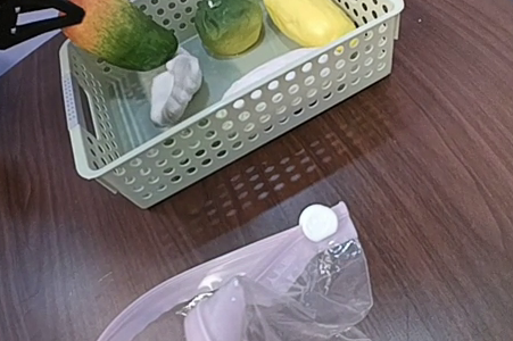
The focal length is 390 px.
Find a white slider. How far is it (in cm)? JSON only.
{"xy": [316, 223], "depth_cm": 16.2}
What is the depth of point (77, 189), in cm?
39.1
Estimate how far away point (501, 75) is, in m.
0.293
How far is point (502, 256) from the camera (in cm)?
22.5
